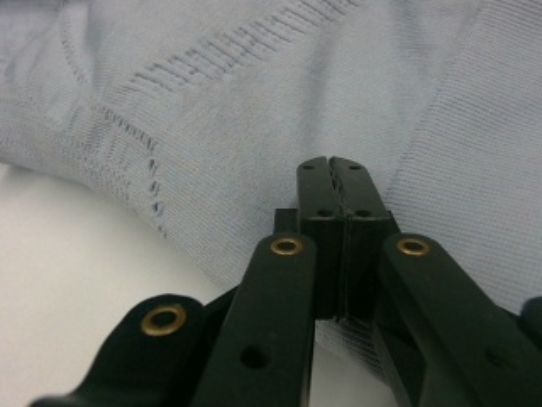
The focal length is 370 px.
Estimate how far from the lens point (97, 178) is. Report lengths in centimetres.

Approximately 14.5 cm

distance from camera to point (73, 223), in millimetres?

Approximately 170 mm

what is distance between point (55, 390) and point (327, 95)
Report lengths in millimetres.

Approximately 135 mm

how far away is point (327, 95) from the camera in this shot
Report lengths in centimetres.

Approximately 12.6 cm

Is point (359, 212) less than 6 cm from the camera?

No

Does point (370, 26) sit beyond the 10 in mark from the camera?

No

